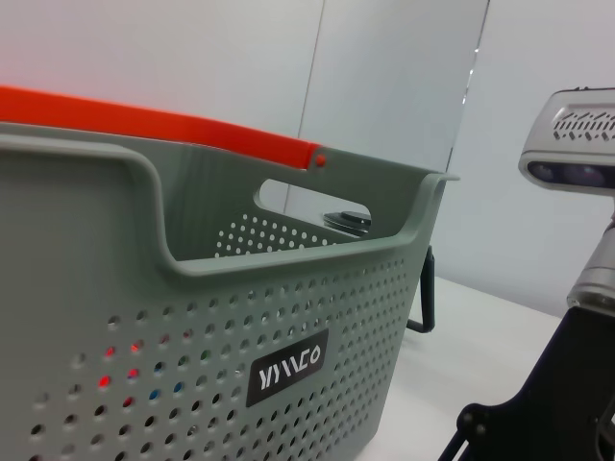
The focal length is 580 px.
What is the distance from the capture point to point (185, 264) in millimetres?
191

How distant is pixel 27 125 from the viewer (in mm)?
395

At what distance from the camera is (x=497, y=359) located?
629 millimetres

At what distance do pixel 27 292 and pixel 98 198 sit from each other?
3.1 cm

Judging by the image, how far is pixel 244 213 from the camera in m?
0.50

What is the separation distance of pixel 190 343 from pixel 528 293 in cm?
80.8

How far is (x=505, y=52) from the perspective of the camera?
2.948 ft

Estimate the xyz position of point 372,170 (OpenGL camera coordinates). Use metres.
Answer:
(0.053, 0.048, -0.435)

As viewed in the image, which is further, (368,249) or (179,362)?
(368,249)

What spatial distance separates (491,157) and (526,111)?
0.275 feet

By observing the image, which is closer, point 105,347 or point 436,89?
point 105,347

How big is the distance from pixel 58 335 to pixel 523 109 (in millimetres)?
861

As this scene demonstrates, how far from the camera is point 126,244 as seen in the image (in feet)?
0.57

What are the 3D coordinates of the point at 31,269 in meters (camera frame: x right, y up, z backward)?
(-0.070, -0.009, -0.154)

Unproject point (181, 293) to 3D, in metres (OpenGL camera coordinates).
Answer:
(-0.040, -0.020, -0.197)

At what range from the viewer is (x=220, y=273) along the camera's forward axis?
200mm

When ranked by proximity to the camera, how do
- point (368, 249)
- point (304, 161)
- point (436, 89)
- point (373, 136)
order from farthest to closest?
1. point (436, 89)
2. point (373, 136)
3. point (304, 161)
4. point (368, 249)

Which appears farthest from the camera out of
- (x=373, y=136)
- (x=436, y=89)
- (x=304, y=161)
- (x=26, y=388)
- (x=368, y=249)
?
(x=436, y=89)

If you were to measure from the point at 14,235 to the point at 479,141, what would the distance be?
87.3cm

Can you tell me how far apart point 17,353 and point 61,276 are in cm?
2.3

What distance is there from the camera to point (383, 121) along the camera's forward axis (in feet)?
2.56

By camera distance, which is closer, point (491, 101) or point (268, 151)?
point (268, 151)

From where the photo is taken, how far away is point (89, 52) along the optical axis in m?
0.43
